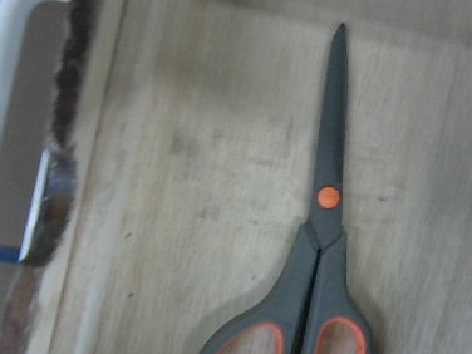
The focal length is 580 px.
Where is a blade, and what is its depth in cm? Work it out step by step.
Pixel: (329, 167)
Endpoints: (324, 246), (332, 41)
Size in the image = sqrt((332 - 324)^2 + (246 - 41)^2) = 205 px
Real size ≈ 9.6 cm
Distance from the camera = focal length * real size / size in the image = 580 * 9.6 / 205 = 27.2 cm
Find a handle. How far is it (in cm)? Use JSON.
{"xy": [334, 318], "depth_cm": 26.6}
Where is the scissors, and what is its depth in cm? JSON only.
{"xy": [306, 309], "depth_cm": 26.9}
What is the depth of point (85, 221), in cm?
22.4
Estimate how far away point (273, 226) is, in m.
0.27
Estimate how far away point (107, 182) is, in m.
0.23
